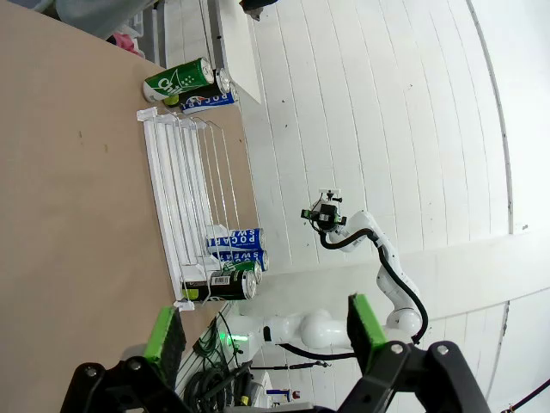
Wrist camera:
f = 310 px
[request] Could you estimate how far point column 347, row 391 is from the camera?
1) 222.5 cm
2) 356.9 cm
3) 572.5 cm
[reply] 1
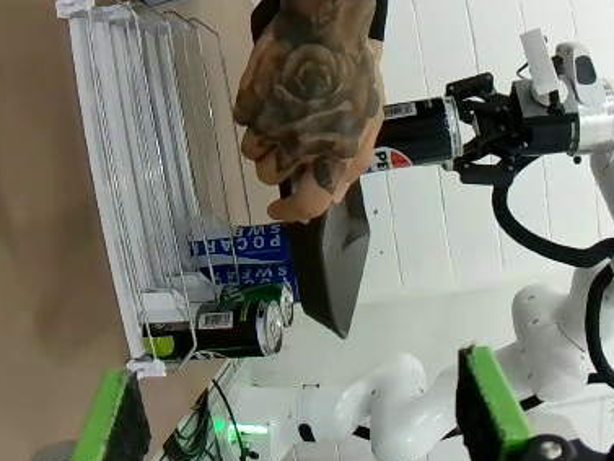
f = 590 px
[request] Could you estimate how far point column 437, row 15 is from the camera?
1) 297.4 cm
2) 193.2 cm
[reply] 2
